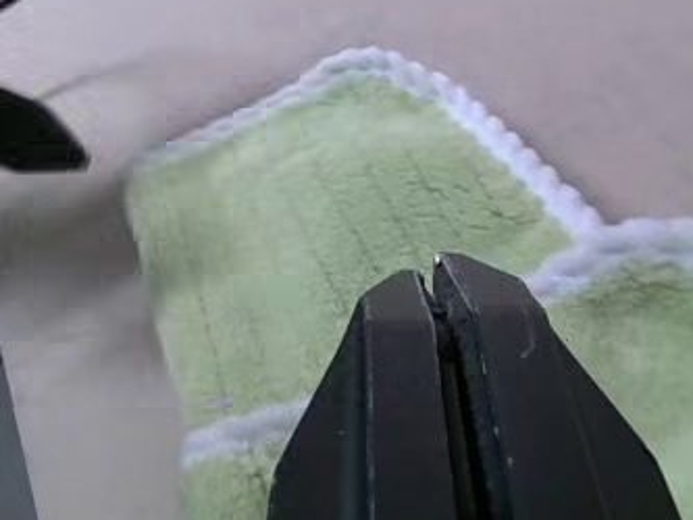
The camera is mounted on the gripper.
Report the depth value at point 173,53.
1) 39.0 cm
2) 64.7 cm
1) 39.0 cm
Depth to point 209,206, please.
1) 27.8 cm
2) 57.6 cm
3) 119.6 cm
1) 27.8 cm
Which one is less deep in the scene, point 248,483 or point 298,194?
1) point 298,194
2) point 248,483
2) point 248,483
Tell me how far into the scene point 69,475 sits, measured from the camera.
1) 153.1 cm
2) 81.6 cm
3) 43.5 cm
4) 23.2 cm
4) 23.2 cm
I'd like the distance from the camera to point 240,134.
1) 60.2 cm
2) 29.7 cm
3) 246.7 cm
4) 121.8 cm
2) 29.7 cm
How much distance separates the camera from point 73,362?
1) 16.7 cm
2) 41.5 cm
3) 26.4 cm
3) 26.4 cm
